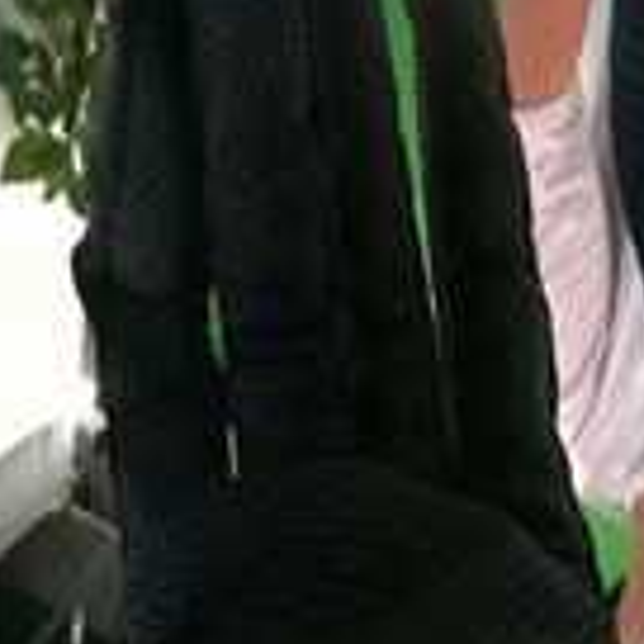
Measured from the camera, the closer of point (35, 438) and point (7, 7) is point (7, 7).
Of point (63, 414) and point (63, 191), the shallower in depth is point (63, 191).
Along the camera's viewing axis, point (82, 632) is 2.49 m out.
